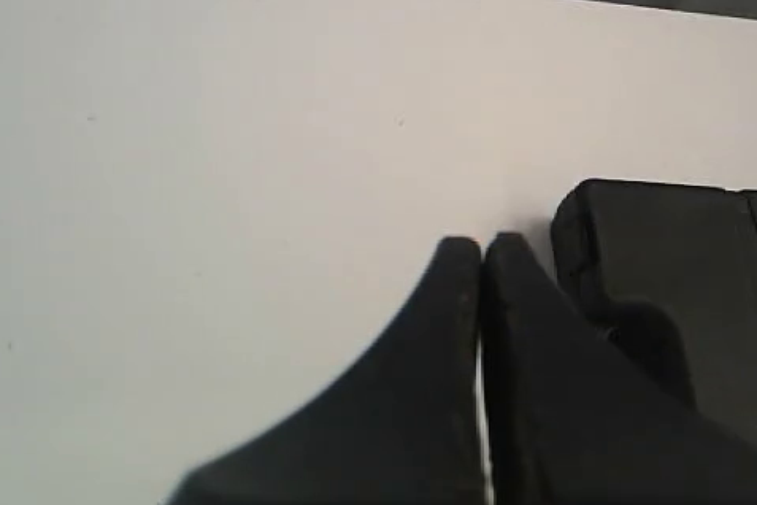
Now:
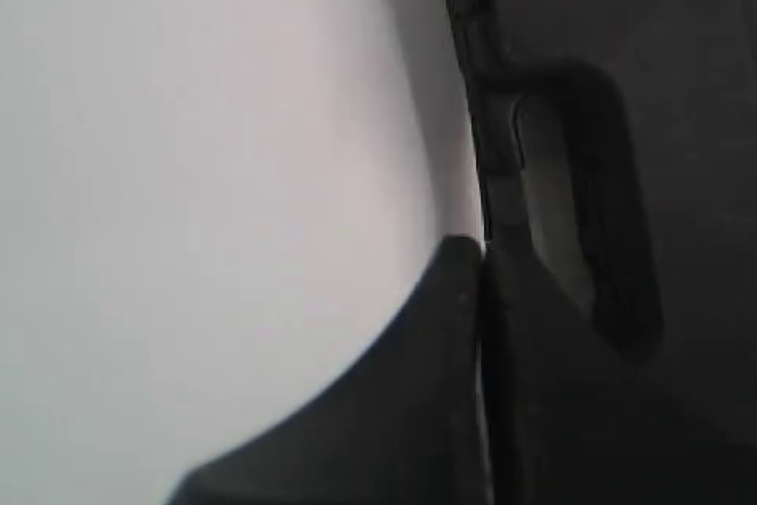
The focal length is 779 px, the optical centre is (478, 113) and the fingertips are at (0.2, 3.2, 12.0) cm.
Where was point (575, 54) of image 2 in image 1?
[648, 300]
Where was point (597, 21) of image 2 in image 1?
[662, 281]
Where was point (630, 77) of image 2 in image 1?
[684, 319]
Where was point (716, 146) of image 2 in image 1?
[742, 373]
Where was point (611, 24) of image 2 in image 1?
[671, 284]
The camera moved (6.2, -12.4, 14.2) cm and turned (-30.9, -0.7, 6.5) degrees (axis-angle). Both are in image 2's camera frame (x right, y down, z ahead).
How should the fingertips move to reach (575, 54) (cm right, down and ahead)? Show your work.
Match in image 1: (648, 300)
Lens distortion: small
With the camera's turn undone = (648, 300) rotated by (30.9, 0.7, -6.5) degrees = (659, -153)
Parallax in y = -153 − 54 = -207 px
Pixels from centre = -153 − 113 = -266 px
Depth = (focal length × move down − pixels from centre × move ahead) / parallax = (779 × (-12.4) − (-266) × 14.2) / (-207) = (-9659.6 − (-3777.2)) / (-207) = -5882.4 / (-207) = 28.4 cm
Right of the camera = (x − centre x) × depth / focal length = (575 − 478) × 28.4 / 779 = 3.5 cm
Down from the camera = (y − centre y) × depth / focal length = (54 − 113) × 28.4 / 779 = -2.2 cm
From the fingertips = (right, down, depth) − fingertips = (3.5, -2.2, 28.4) − (0.2, 3.2, 12.0) = (3.3, -5.4, 16.4) cm
Between the fingers? no
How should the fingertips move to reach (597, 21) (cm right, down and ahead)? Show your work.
Match in image 1: (662, 281)
Lens distortion: small
With the camera's turn undone = (662, 281) rotated by (30.9, 0.7, -6.5) degrees = (673, -175)
Parallax in y = -175 − 21 = -196 px
Pixels from centre = -175 − 113 = -288 px
Depth = (focal length × move down − pixels from centre × move ahead) / parallax = (779 × (-12.4) − (-288) × 14.2) / (-196) = (-9659.6 − (-4089.6)) / (-196) = -5570 / (-196) = 28.4 cm
Right of the camera = (x − centre x) × depth / focal length = (597 − 478) × 28.4 / 779 = 4.3 cm
Down from the camera = (y − centre y) × depth / focal length = (21 − 113) × 28.4 / 779 = -3.4 cm
From the fingertips = (right, down, depth) − fingertips = (4.3, -3.4, 28.4) − (0.2, 3.2, 12.0) = (4.1, -6.6, 16.4) cm
Between the fingers? no
